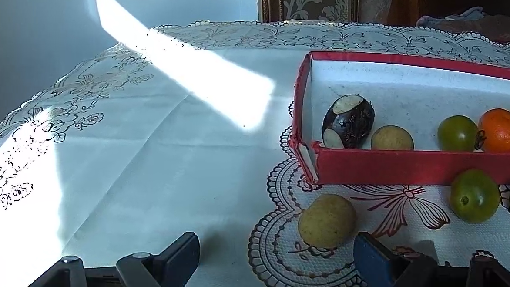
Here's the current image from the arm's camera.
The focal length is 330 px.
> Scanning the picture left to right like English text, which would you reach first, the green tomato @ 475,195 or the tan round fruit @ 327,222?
The tan round fruit.
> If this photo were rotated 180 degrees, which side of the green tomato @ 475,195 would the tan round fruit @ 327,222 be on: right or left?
Right.
